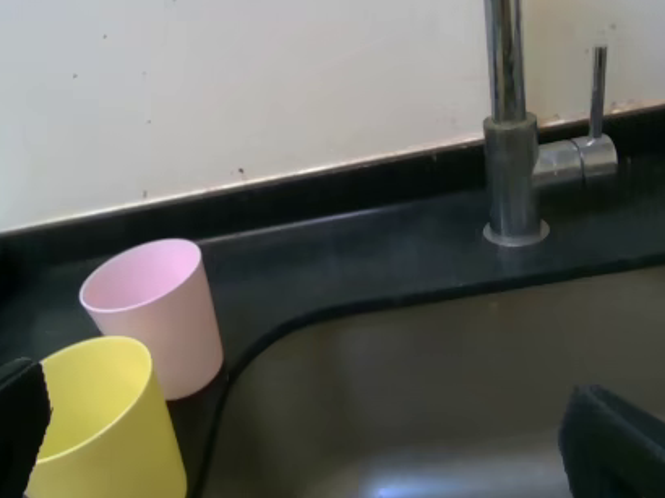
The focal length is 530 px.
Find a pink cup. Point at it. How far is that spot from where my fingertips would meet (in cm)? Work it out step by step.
Where the fingertips would meet: at (306, 402), depth: about 9.7 cm
Pink cup: at (171, 309), depth: about 30.6 cm
Ahead = object depth - fingertip depth = 30.6 - 9.7 = 20.9 cm
Right of the fingertips: about -7.7 cm
Down from the fingertips: about 2.0 cm
Total distance = sqrt(ahead^2 + right^2 + down^2) = sqrt(20.9^2 + (-7.7)^2 + 2.0^2) = 22.4 cm
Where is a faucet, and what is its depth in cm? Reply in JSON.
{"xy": [527, 166], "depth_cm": 37.5}
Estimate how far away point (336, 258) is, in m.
0.440
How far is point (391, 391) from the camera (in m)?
0.394
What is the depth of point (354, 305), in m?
0.380
